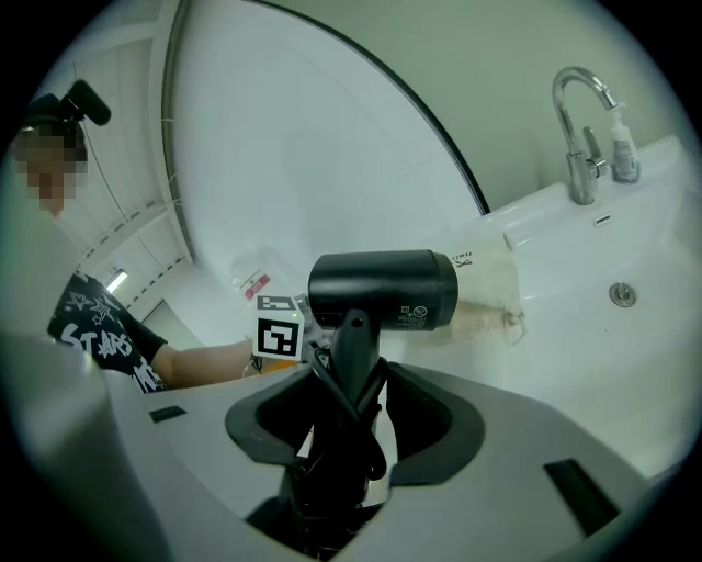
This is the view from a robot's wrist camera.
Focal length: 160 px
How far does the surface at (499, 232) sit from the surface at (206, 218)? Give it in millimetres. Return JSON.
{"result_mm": 1841}

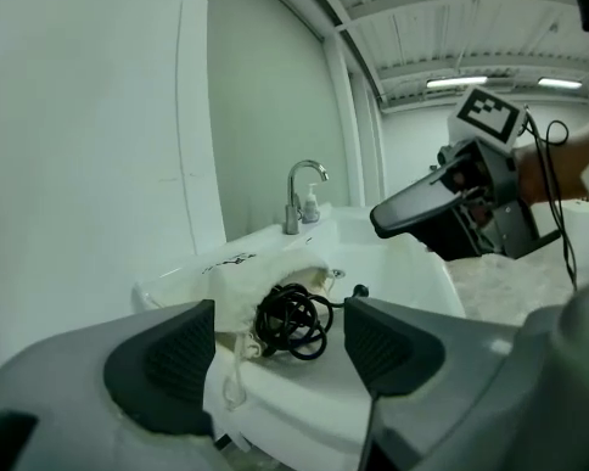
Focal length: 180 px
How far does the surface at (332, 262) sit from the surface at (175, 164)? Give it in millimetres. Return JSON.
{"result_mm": 632}

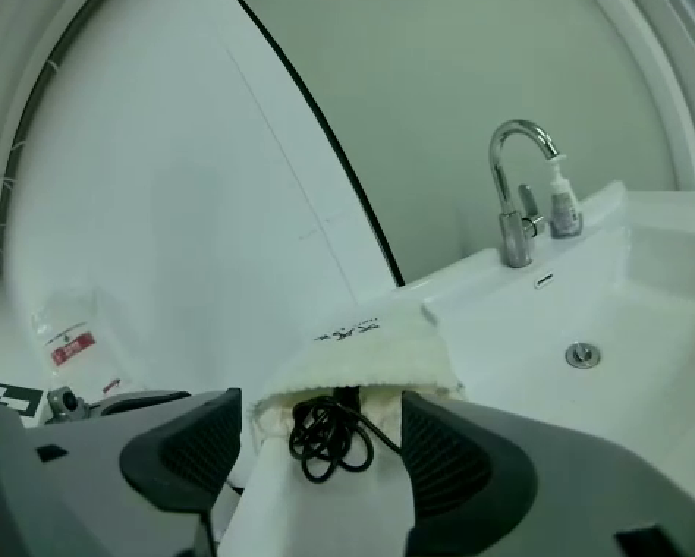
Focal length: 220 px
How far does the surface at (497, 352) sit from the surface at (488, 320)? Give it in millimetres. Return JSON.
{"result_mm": 58}

